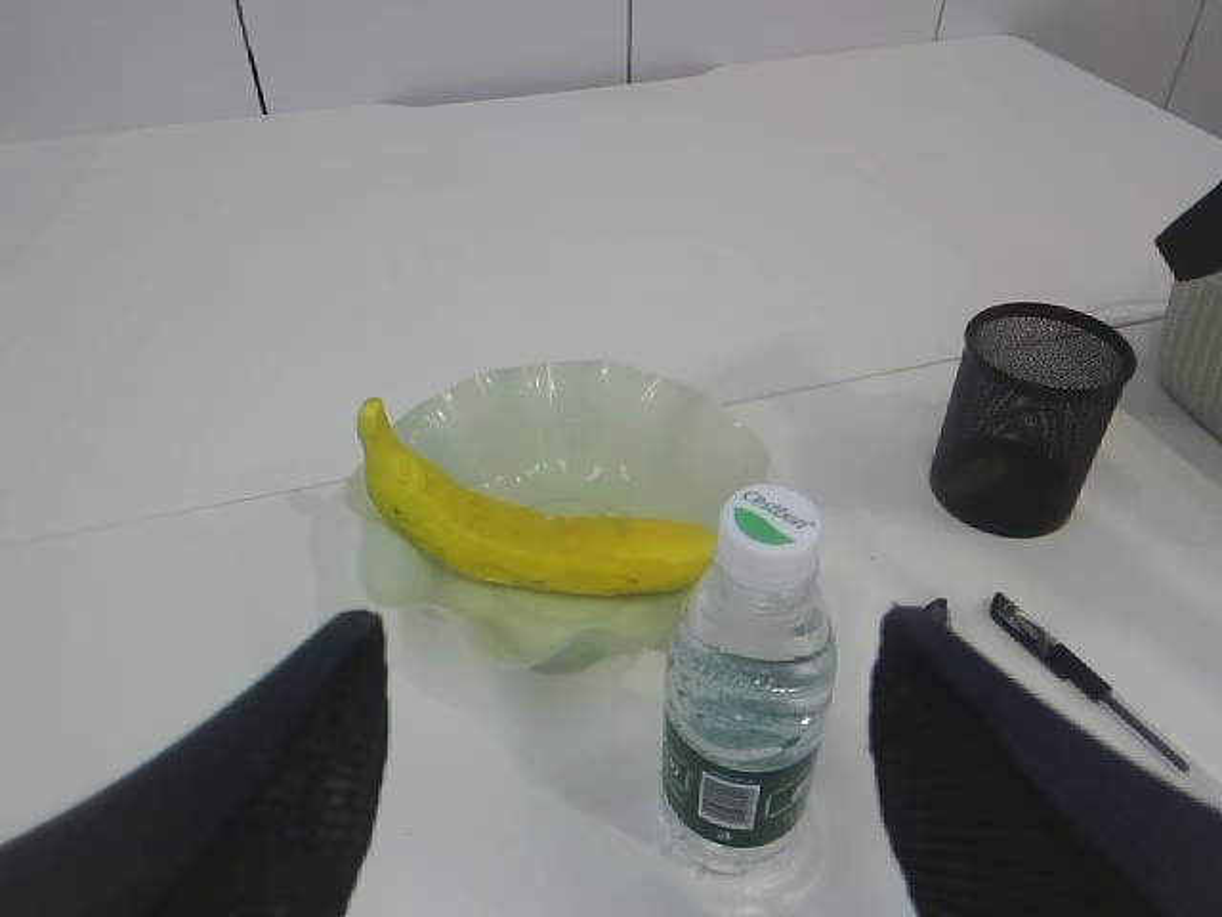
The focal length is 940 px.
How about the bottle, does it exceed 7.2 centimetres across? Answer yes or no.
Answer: No
